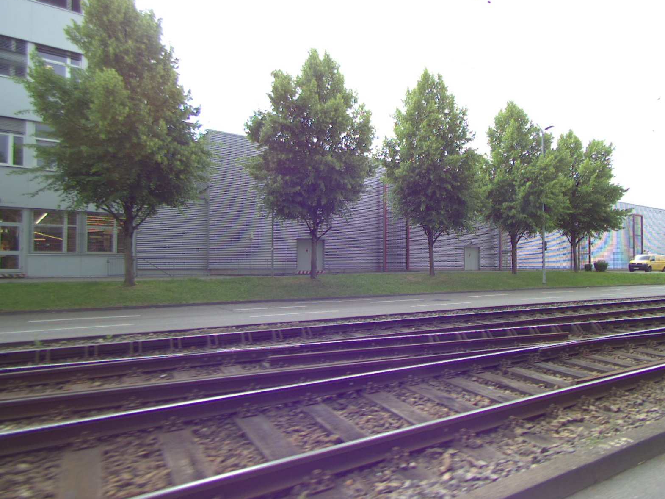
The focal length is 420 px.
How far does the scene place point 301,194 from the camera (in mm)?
21664

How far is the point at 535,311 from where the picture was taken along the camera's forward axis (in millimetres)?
11695

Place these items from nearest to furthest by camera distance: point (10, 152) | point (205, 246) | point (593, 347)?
point (593, 347) → point (10, 152) → point (205, 246)

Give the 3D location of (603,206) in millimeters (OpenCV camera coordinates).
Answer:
(23096, -3534, 34930)

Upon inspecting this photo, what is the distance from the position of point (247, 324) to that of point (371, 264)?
26227 millimetres

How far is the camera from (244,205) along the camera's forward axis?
28701 mm

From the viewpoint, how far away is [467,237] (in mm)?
40520

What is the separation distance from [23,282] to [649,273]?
4574 cm

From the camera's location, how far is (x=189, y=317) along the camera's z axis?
11.7 metres

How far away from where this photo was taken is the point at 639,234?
194 feet

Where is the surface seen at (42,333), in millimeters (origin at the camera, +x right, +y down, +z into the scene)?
(-5918, 1647, 8644)

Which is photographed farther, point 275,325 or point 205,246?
point 205,246

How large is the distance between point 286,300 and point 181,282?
5.38 metres

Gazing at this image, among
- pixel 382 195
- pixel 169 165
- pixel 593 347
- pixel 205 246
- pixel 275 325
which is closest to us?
pixel 593 347

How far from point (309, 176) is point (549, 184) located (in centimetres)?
1985

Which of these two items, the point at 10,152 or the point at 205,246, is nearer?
the point at 10,152

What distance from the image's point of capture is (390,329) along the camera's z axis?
8.89m

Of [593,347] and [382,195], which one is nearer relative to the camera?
[593,347]

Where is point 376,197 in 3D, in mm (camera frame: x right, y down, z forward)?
(3670, -4146, 34643)

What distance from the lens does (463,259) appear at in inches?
1590

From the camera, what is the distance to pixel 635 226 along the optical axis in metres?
58.8

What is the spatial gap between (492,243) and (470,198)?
1849 centimetres

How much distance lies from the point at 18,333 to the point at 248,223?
803 inches
